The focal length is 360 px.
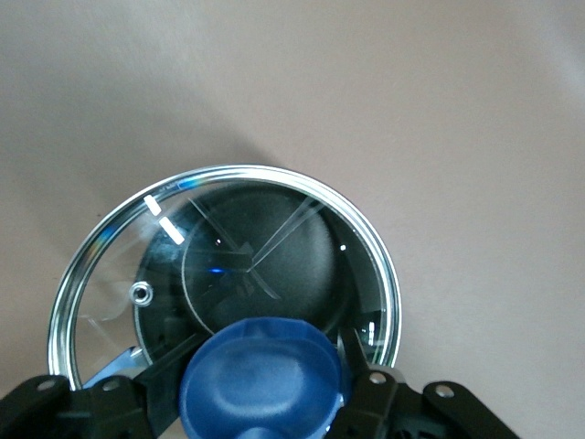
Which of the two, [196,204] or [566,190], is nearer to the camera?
[196,204]

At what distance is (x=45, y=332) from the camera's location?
11.83 inches

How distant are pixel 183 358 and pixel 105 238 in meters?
0.084

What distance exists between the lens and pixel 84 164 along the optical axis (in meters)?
0.287

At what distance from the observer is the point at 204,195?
24.0 cm

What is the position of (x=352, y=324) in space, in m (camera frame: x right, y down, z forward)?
(0.038, 0.068, 0.238)

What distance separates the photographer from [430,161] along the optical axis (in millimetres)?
312

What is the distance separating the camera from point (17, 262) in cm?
29.2

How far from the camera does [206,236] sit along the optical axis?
0.251m

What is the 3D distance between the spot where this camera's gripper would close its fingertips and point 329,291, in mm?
112

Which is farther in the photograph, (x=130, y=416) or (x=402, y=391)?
(x=402, y=391)

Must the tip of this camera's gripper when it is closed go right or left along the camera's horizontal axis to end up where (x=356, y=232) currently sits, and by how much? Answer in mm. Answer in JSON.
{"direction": "right", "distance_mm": 43}

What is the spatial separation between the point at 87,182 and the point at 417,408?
291 mm

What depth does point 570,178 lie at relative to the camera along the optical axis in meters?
0.325

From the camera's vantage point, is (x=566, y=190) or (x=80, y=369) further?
(x=566, y=190)

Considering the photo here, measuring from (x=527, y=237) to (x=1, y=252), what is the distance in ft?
1.515

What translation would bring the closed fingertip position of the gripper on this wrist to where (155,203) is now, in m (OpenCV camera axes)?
(-0.060, -0.072, 0.014)

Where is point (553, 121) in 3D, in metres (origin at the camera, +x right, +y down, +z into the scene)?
(0.233, -0.092, 0.317)

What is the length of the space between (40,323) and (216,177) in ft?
0.788

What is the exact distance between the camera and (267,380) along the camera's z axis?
133 millimetres

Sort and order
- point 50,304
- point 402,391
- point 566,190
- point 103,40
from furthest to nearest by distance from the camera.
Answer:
point 566,190 → point 50,304 → point 103,40 → point 402,391

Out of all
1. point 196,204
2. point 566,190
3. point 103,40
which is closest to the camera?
point 196,204

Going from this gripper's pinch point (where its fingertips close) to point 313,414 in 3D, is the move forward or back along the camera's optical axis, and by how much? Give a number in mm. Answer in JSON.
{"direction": "back", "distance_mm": 33}

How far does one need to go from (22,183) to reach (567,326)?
50.9 centimetres

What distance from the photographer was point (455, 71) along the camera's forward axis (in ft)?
0.998

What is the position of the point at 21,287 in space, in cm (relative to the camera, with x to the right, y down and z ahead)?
(-23.0, 5.4, 29.5)

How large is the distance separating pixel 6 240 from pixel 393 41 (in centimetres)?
36.1
